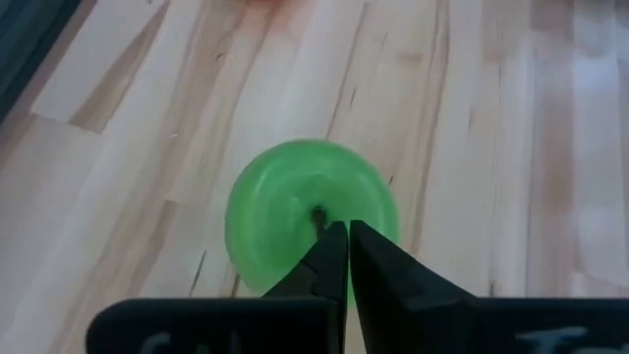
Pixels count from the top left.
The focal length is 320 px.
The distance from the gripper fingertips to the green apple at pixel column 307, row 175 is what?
29 millimetres
